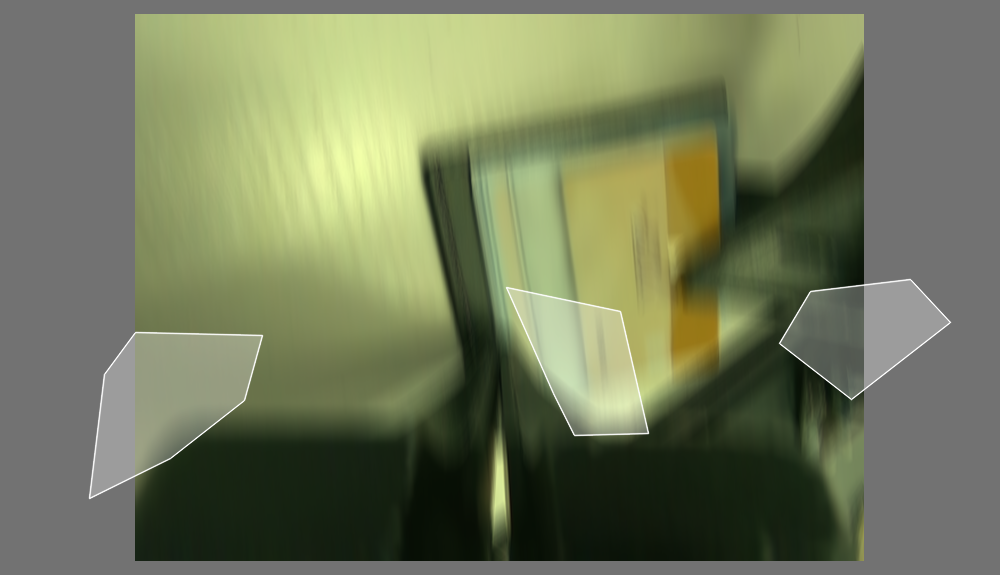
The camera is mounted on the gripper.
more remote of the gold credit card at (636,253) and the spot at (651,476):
The gold credit card at (636,253).
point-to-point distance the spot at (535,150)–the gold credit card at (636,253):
5.0 cm.
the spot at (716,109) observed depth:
18.9 cm.
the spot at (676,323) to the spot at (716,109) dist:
9.6 cm.
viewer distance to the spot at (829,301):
15.7 cm.
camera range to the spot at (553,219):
14.4 cm.
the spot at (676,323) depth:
16.8 cm.
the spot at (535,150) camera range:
14.1 cm.
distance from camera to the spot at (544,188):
14.0 cm.
